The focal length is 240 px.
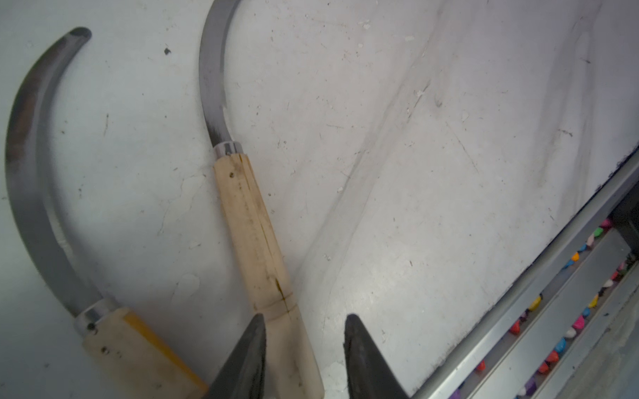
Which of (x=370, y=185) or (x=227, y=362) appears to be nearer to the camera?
(x=227, y=362)

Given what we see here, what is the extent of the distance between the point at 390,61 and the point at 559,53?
17.2cm

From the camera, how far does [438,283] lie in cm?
16.3

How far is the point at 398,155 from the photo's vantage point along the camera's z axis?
173mm

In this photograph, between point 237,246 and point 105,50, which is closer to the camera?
point 237,246

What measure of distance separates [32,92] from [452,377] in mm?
299

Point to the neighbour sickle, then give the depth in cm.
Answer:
(34, 191), 12.3 cm

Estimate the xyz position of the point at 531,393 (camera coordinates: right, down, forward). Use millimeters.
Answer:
(140, 121, 166)

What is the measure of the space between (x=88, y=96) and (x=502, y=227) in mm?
290

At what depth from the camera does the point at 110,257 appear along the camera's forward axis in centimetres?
12.7

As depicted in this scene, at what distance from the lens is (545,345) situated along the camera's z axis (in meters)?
0.174

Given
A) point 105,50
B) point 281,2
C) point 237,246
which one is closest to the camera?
point 237,246

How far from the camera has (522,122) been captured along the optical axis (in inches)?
7.94

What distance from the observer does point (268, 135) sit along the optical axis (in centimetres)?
15.6

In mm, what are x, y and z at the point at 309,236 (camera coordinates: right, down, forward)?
(-7, 22, 150)

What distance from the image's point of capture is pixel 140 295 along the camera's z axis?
0.127 m

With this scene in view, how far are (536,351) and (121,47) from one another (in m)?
0.338

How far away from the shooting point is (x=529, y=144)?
0.199 meters
